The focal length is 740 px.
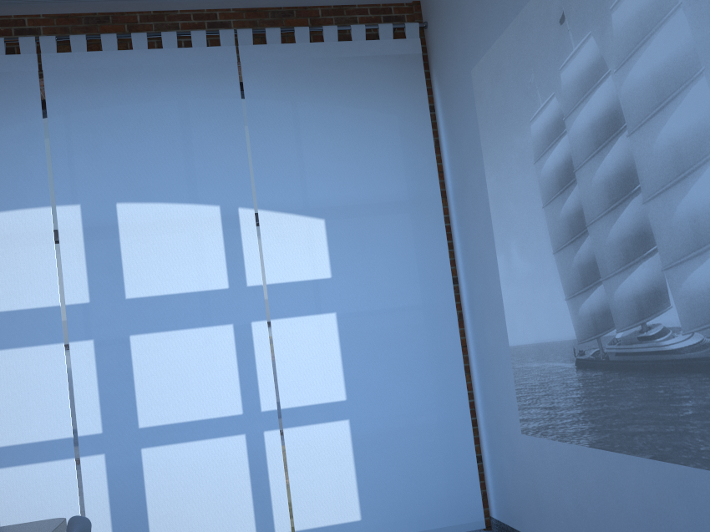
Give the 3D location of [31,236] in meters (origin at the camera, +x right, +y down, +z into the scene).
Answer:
(-2.15, -0.19, 4.93)

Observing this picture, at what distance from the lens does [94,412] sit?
484cm

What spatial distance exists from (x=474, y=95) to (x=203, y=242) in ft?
6.79

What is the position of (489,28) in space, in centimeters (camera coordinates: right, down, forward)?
(81, -142, 453)

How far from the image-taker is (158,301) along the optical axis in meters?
5.02

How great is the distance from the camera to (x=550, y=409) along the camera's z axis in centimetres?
417

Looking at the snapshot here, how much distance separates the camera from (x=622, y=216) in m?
3.29

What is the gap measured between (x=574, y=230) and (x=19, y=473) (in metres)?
3.72

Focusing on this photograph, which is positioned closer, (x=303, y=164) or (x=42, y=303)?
(x=42, y=303)

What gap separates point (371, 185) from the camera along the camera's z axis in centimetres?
541

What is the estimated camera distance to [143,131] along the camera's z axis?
5.17m

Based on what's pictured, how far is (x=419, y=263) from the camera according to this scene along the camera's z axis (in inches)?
212

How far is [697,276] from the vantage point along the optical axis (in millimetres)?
2819

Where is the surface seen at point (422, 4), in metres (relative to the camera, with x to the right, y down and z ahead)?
(0.51, -1.99, 5.74)

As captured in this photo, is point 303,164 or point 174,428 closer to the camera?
point 174,428

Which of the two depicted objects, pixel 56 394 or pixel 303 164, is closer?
pixel 56 394

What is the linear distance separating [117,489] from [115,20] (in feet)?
10.7

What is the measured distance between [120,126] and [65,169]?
475mm

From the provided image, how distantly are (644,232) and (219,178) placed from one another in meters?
3.04

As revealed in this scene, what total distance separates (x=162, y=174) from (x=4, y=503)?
2.38 metres

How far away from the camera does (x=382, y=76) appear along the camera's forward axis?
5.55 meters
